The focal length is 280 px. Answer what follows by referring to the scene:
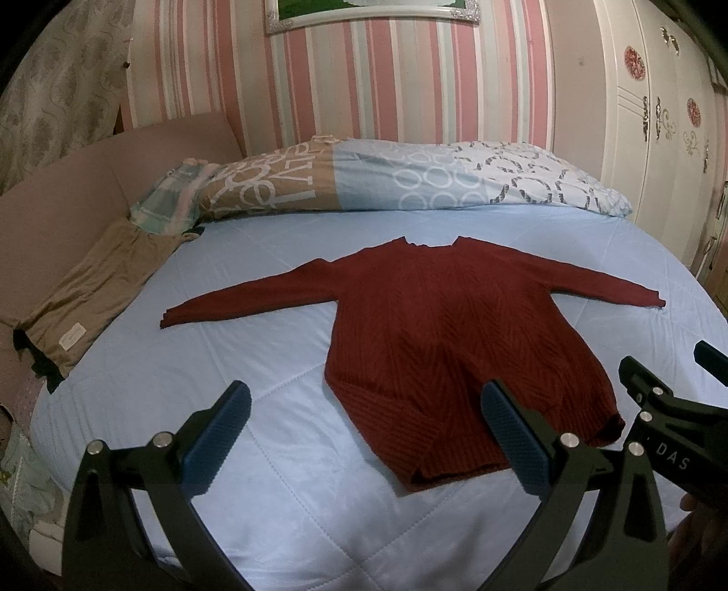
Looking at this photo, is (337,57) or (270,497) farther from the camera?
(337,57)

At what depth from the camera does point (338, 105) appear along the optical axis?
1.467m

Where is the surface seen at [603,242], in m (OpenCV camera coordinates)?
(0.742, -0.173, 0.626)

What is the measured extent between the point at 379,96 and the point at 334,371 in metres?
1.716

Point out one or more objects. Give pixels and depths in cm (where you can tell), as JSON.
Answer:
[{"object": "folded tan garment", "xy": [91, 300]}, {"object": "checked cloth", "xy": [168, 205], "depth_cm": 93.2}, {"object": "dark red knit sweater", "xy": [446, 328], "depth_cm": 41.5}, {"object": "light blue bed", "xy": [255, 364], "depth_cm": 39.4}]

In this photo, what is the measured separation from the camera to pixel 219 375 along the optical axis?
0.377m

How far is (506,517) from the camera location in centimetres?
19.5

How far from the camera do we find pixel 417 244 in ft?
2.186

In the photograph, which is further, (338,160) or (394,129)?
(394,129)

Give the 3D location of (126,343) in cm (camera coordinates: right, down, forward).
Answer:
(-51.2, 9.9, 43.7)

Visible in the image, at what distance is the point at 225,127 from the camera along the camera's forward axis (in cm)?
149.7

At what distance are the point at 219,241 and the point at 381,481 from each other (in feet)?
2.680

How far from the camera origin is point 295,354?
1.338 feet

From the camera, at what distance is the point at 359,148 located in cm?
97.4

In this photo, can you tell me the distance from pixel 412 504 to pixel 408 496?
0.010 m

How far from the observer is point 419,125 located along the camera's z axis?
1504 mm

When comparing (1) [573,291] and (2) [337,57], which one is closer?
(1) [573,291]

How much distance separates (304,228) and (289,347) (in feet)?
1.585
